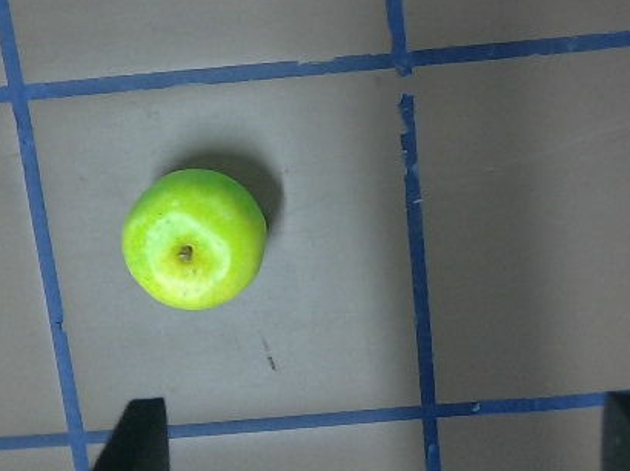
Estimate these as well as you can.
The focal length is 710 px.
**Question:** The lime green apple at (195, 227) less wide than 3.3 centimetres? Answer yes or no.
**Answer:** No

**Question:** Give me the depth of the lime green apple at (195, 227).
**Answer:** ~0.393 metres

